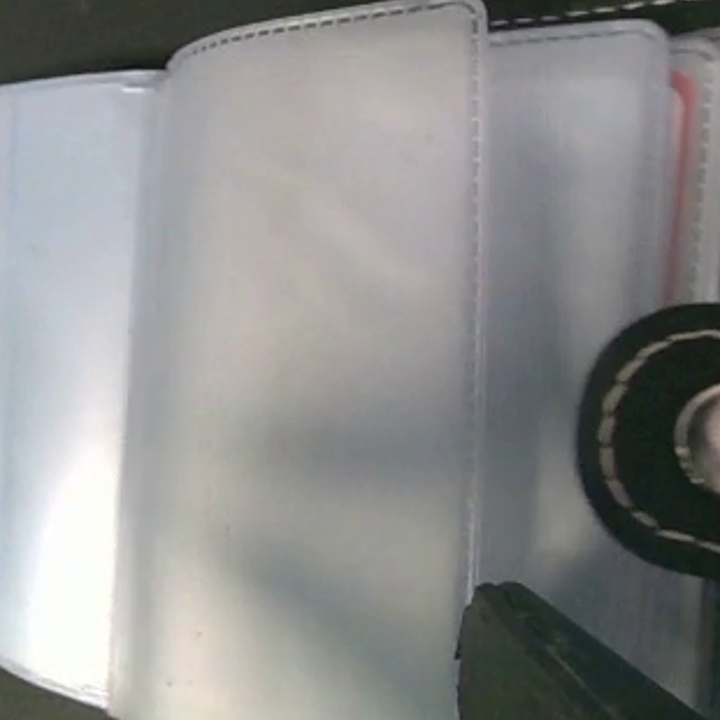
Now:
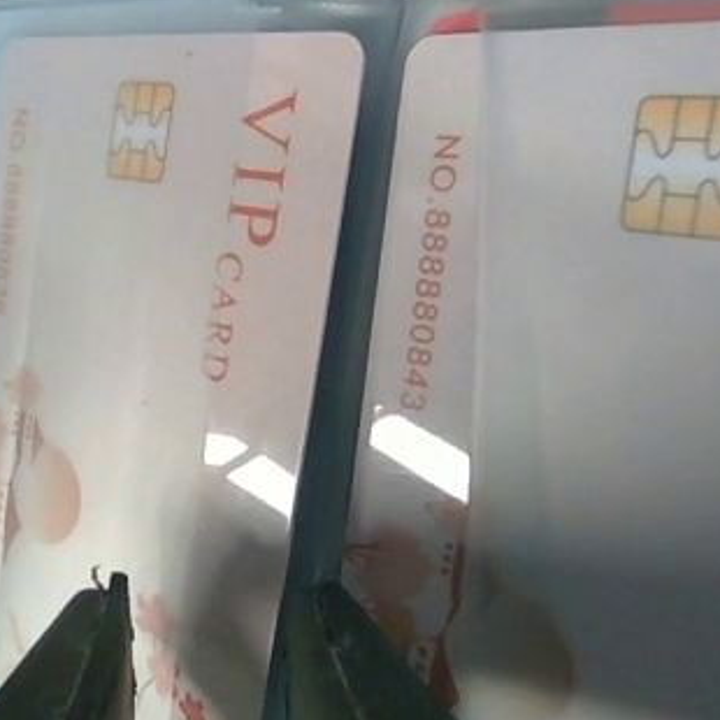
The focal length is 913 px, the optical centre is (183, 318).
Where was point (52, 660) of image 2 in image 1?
on the gripper
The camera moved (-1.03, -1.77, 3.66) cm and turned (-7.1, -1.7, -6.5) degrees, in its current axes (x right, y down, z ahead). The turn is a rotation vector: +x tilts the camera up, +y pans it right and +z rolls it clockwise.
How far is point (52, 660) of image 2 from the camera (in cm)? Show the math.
In image 1: it moves with the camera, so can't triangulate
Estimated depth ≈ 7.4 cm
